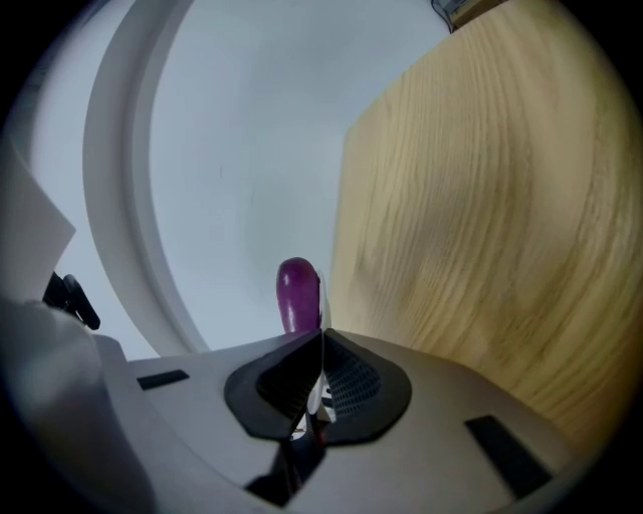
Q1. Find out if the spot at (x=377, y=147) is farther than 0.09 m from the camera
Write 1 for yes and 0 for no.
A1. 1

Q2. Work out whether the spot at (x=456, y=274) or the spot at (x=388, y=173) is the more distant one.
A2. The spot at (x=388, y=173)

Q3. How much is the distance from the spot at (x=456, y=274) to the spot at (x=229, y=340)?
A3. 0.857 m

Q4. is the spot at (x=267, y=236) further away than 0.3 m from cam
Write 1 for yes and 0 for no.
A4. 1

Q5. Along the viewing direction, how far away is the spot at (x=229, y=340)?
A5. 0.612 m

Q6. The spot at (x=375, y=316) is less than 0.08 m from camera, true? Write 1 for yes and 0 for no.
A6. 0

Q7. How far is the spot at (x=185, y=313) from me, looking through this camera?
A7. 0.518 m

